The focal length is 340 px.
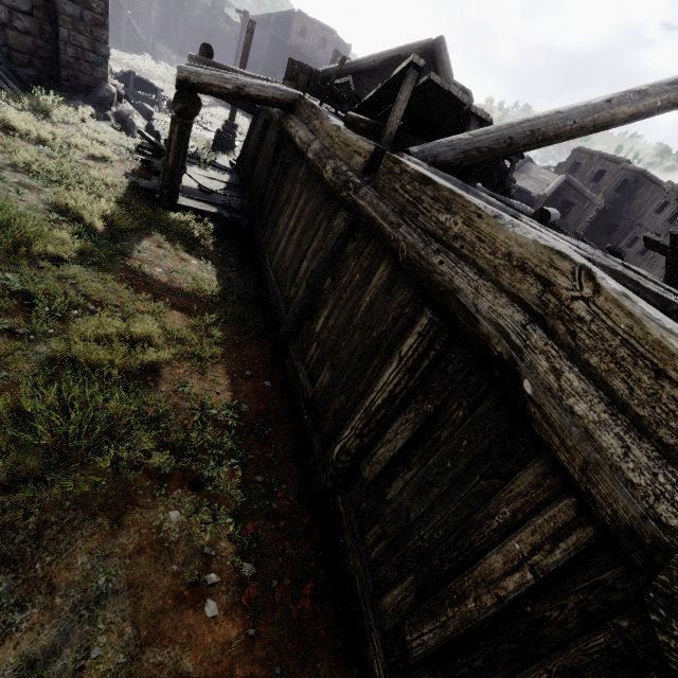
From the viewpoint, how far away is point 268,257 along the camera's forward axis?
24.0 ft

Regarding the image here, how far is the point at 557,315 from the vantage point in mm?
2025

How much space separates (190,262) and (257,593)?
576 cm

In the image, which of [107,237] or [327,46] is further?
[327,46]

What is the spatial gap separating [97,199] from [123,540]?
20.0 feet

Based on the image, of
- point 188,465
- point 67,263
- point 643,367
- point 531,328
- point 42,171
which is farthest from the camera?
point 42,171

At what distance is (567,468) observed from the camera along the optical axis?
1.77 m

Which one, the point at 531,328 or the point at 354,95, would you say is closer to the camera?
the point at 531,328

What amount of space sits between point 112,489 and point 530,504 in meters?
3.26

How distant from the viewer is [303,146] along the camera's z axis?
6336 mm

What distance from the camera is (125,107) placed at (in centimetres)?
1155

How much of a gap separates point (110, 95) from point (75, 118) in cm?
272

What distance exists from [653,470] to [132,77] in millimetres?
21890

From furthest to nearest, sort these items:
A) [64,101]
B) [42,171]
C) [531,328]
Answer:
[64,101] > [42,171] > [531,328]

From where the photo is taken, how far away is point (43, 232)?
4.95 metres

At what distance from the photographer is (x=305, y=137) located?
6.39 meters

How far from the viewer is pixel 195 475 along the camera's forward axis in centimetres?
346

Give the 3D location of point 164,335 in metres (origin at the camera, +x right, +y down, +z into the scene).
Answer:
(-2.42, -0.05, 4.71)

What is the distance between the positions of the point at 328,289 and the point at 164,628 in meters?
3.69

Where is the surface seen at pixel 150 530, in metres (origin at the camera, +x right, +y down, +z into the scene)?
(-1.59, 1.62, 2.87)

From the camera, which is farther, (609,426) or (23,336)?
(23,336)

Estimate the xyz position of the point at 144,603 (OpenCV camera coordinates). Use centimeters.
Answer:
(-139, 190, 243)

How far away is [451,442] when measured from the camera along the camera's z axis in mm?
2490
